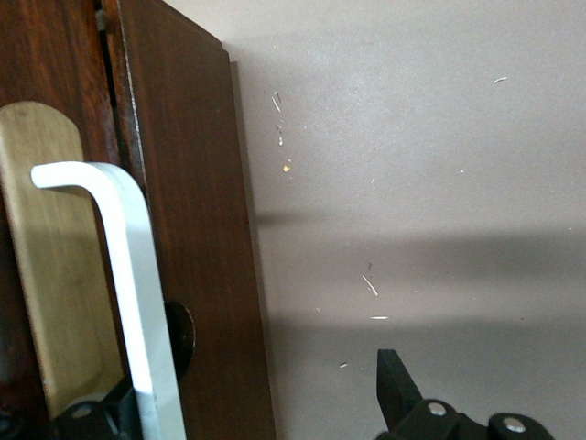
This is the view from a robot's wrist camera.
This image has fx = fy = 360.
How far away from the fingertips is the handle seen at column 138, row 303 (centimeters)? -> 7.5cm
